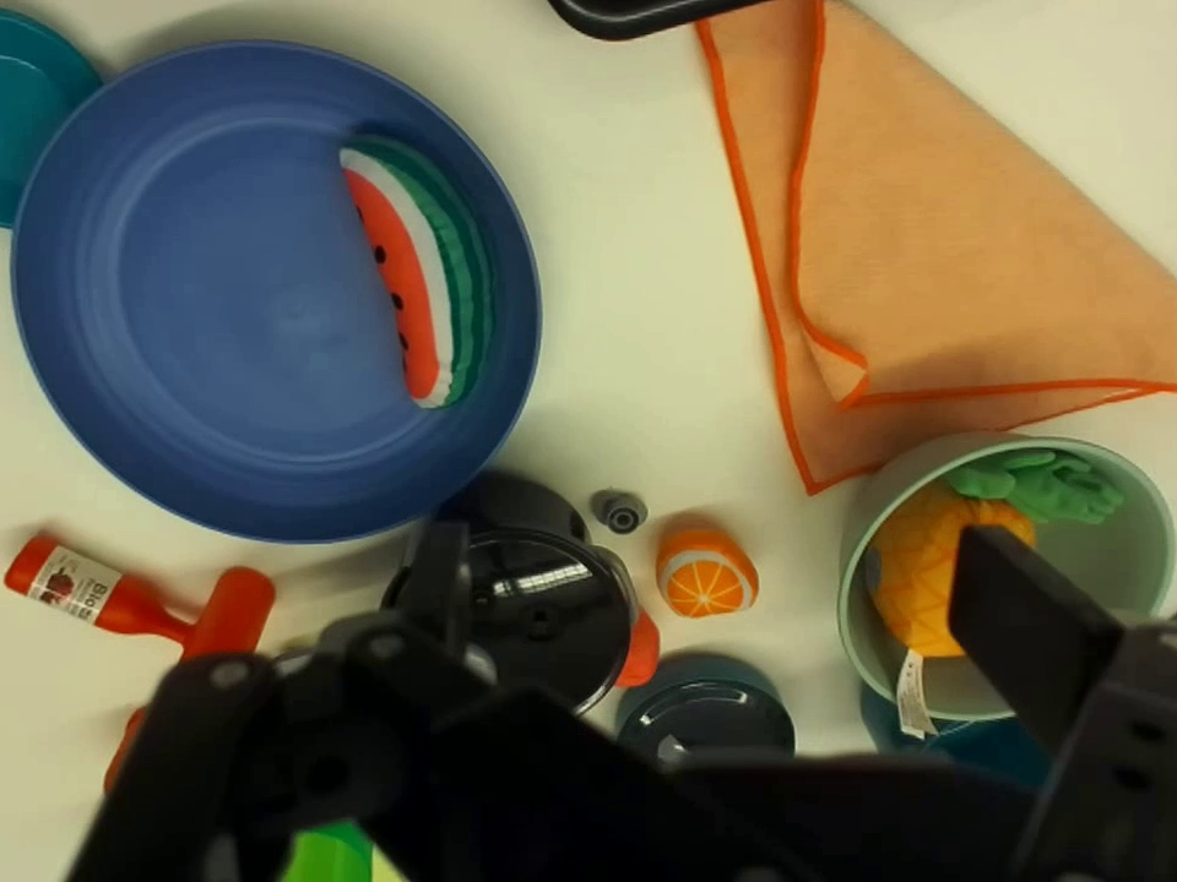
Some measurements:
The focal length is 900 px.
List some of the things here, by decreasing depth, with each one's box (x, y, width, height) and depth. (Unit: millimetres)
black pot lid: [618, 679, 176, 84], 559 mm
small gray knob: [591, 490, 56, 45], 522 mm
toy orange half: [656, 529, 102, 88], 506 mm
light green bowl: [837, 432, 338, 288], 495 mm
red sauce bottle: [5, 534, 187, 112], 491 mm
pineapple plush toy: [863, 450, 260, 208], 485 mm
blue plate: [12, 42, 529, 499], 461 mm
black pot lid: [467, 530, 164, 182], 451 mm
watermelon slice toy: [340, 136, 154, 272], 404 mm

